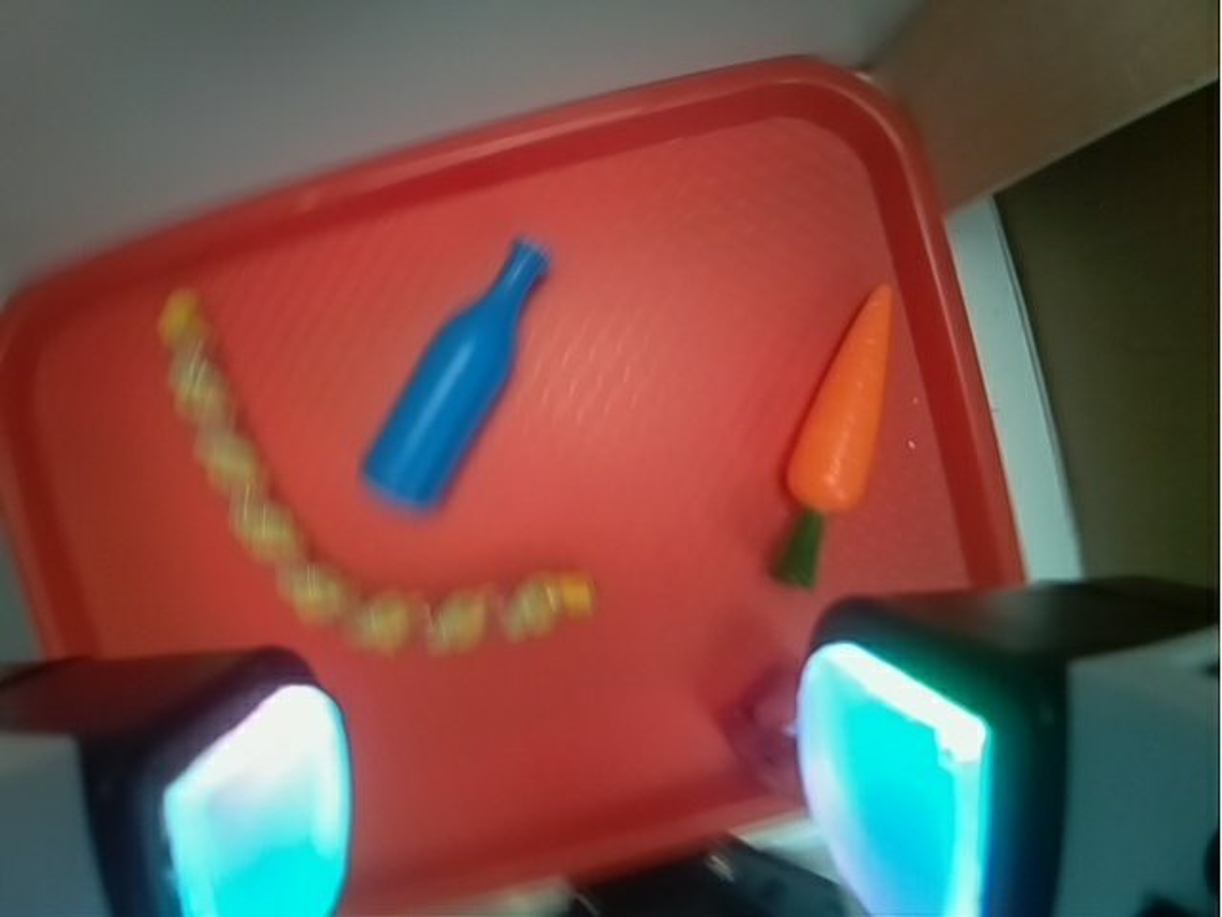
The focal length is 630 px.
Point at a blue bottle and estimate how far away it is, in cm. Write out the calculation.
Pixel: (455, 383)
Opposite edges: (391, 497), (533, 246)
Apparent size = √((533 − 391)² + (497 − 246)²) = 288 px
Actual size ≈ 10.9 cm
Depth = focal length × actual size / apparent size = 630 × 10.9 / 288 = 23.8 cm
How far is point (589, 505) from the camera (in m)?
0.261
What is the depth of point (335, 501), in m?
0.258
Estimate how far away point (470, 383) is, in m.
0.233
